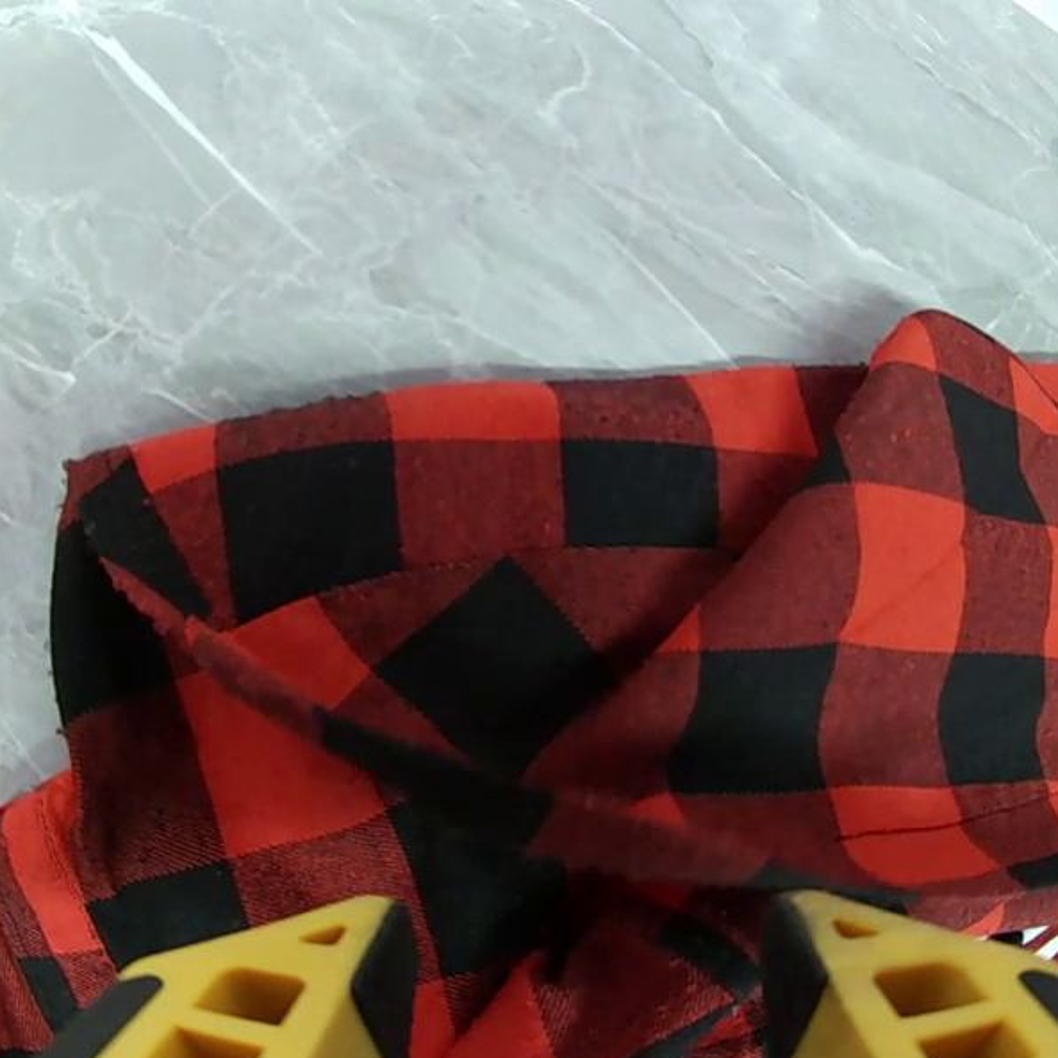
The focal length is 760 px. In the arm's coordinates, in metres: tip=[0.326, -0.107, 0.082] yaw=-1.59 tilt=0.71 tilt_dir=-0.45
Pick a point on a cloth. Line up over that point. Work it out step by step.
Cloth: pixel (575, 668)
Going straight down, the gripper lands at: (502, 840)
Gap right in the picture ~ 0.016 m
Gap up in the picture ~ 0.036 m
Picture right, in the arm's axes = (cos(yaw), sin(yaw)) = (cos(-1.59), sin(-1.59)) = (-0.019, -1.000)
Picture up, in the arm's axes = (-sin(yaw), cos(yaw)) = (1.000, -0.019)
Move = gap right * picture right + gap up * picture up = 0.016 * (-0.019, -1.000) + 0.036 * (1.000, -0.019) = (0.036, -0.017) m
New position = tip + move = (0.326, -0.107) + (0.036, -0.017) = (0.362, -0.124) m
Distance to move = sqrt(0.036**2 + (-0.017)**2) = 0.040 m
Lined up before the move (within 0.02 m)? 0.040 >= 0.02, so no
